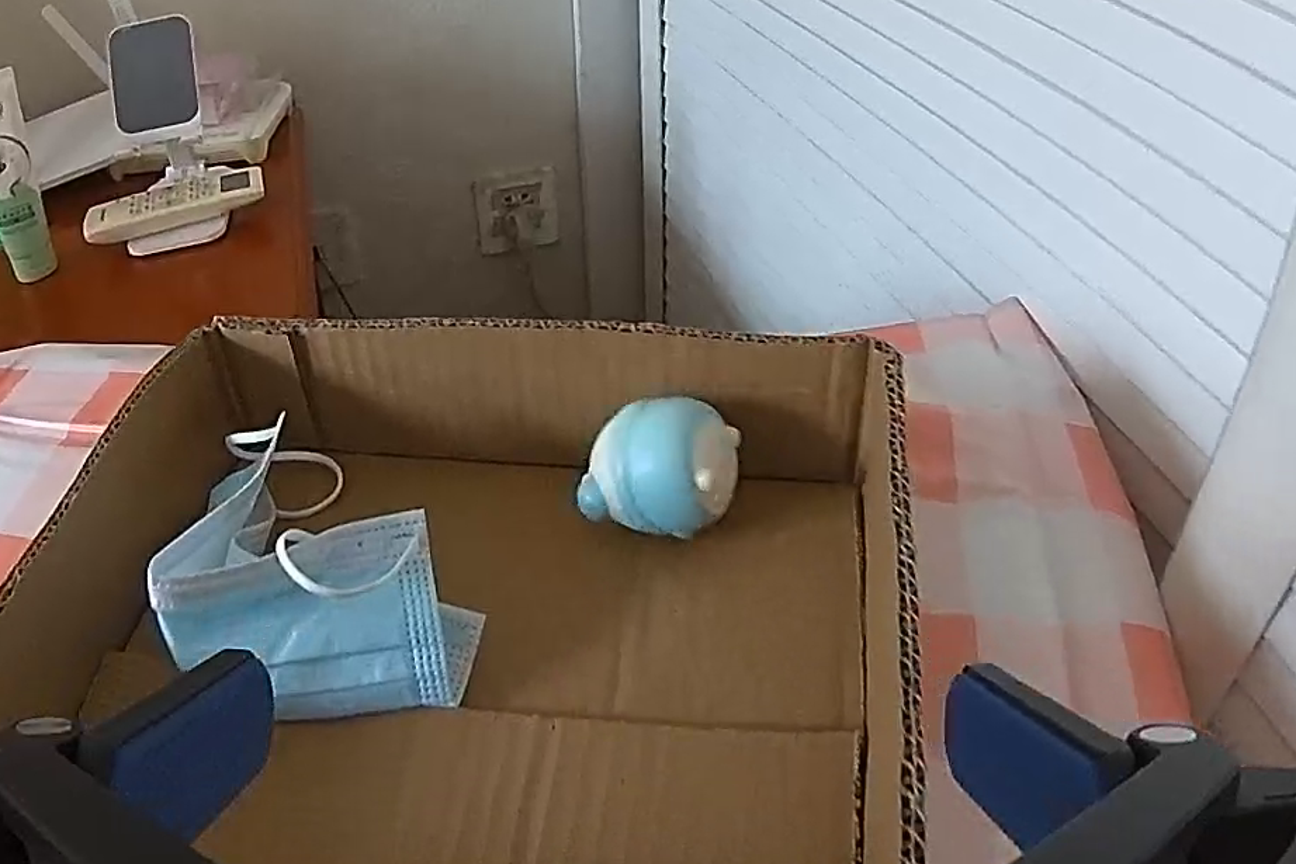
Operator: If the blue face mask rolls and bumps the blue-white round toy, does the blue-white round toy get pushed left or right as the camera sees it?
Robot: right
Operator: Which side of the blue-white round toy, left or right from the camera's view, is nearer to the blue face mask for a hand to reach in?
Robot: left
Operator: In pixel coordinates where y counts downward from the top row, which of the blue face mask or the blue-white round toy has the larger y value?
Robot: the blue face mask
